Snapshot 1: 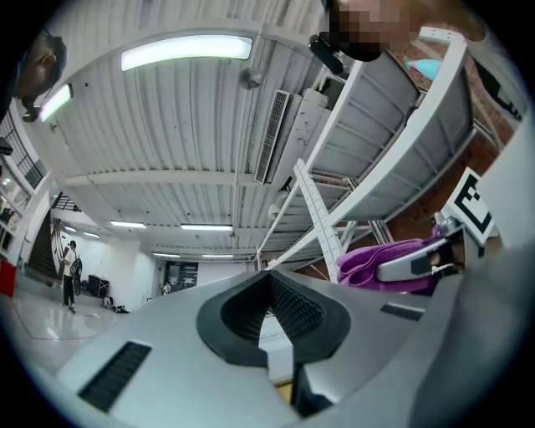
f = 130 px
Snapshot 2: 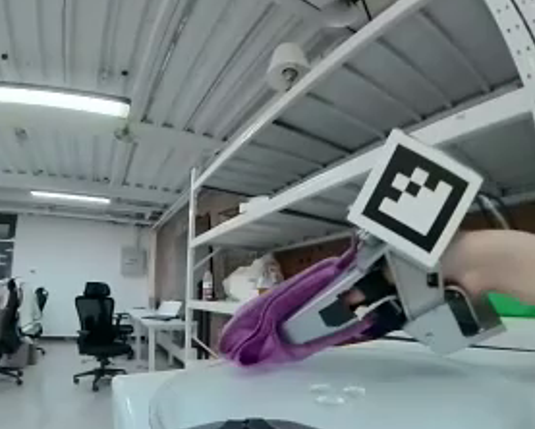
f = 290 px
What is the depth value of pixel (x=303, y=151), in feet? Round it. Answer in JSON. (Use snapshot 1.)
{"answer_ft": 5}
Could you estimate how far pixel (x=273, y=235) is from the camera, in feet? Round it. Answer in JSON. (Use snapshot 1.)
{"answer_ft": 6}
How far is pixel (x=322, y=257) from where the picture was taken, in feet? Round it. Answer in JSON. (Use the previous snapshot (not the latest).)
{"answer_ft": 5}
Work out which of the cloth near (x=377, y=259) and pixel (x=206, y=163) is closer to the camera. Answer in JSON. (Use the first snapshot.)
{"answer": "cloth near (x=377, y=259)"}
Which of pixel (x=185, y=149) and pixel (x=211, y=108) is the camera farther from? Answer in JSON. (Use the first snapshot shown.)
{"answer": "pixel (x=185, y=149)"}
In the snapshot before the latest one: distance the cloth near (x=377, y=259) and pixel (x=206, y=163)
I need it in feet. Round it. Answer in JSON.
{"answer_ft": 7}
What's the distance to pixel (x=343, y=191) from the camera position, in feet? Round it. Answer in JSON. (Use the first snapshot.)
{"answer_ft": 4}
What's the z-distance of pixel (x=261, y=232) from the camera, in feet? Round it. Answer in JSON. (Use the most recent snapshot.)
{"answer_ft": 5}
